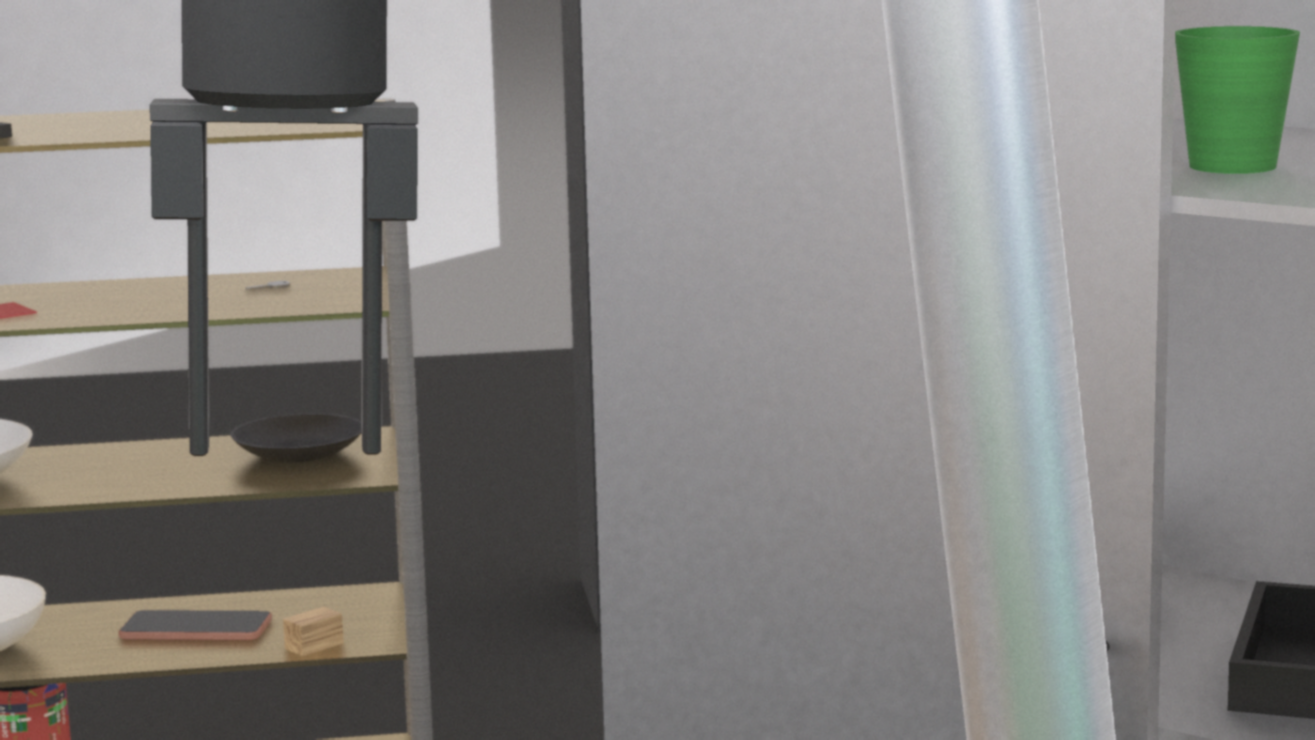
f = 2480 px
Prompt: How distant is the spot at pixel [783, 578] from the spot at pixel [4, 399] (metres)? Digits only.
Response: 3.63

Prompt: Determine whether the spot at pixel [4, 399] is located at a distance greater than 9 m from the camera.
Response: Nope.

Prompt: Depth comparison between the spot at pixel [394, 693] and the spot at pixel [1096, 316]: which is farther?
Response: spot at pixel [394, 693]

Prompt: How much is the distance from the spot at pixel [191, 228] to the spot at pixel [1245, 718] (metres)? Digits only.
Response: 0.86

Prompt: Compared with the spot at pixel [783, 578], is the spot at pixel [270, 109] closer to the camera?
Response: Yep.

